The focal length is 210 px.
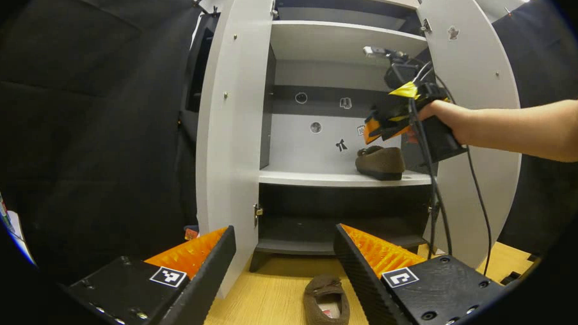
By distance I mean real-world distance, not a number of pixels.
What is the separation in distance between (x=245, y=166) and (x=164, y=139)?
0.637 metres

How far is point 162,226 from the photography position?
77.5cm

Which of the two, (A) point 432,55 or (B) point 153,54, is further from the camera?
(B) point 153,54

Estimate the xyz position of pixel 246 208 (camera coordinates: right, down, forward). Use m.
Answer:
(-0.076, 0.096, 0.355)

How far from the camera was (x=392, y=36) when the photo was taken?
1.341 ft

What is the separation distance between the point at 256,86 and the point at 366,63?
0.500 m

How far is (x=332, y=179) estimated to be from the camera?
45.0 centimetres

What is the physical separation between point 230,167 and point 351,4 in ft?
2.178

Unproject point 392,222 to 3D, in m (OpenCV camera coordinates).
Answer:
(0.323, 0.226, 0.570)

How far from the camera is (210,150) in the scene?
202 mm

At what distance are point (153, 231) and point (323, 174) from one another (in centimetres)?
79.7

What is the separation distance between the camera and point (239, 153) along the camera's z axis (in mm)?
303

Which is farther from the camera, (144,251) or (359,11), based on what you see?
(144,251)

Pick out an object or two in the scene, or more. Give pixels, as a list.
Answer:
- cable (441, 212)

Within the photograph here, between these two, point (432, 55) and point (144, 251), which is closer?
point (432, 55)

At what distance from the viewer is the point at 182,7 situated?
0.642m

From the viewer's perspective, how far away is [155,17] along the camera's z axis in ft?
1.701

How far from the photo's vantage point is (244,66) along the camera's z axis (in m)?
0.277
